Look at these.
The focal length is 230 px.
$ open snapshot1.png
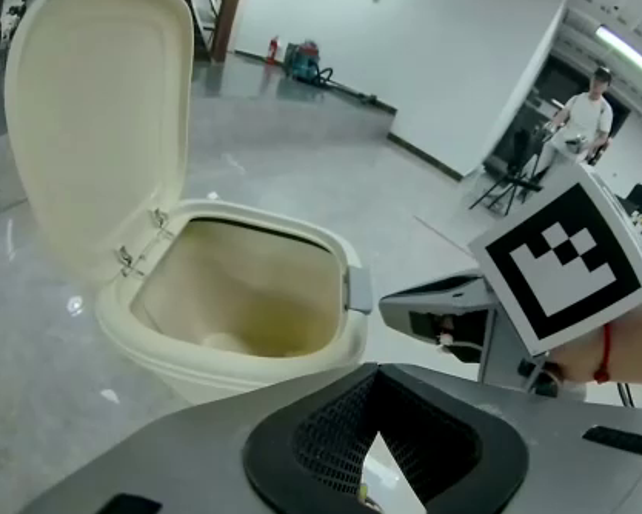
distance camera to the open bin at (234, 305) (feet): 1.5
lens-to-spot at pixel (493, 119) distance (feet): 5.4
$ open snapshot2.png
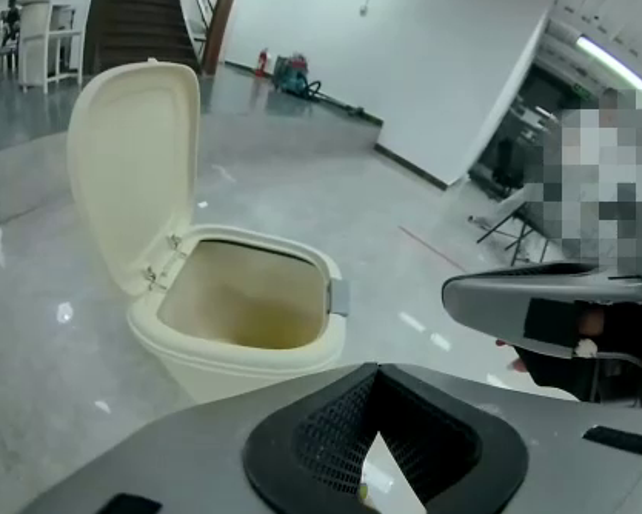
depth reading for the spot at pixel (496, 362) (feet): 2.4
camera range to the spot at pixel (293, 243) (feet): 1.3
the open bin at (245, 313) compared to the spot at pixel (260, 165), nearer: open bin at (245, 313)
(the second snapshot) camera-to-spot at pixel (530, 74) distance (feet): 7.9
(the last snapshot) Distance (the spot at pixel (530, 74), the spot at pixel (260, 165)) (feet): 16.3
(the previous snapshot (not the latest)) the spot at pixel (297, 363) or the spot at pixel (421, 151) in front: spot at pixel (297, 363)
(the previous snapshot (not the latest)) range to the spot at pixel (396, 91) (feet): 7.2
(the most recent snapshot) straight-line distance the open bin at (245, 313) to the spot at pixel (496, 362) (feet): 3.2
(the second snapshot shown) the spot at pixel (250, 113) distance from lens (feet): 4.4
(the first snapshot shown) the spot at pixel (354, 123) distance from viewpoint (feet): 6.4
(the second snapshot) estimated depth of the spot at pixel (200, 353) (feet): 0.8
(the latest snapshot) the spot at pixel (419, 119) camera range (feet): 7.1
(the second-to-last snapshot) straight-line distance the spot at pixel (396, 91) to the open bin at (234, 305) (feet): 9.3
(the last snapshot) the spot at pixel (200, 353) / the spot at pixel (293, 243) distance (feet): 0.7
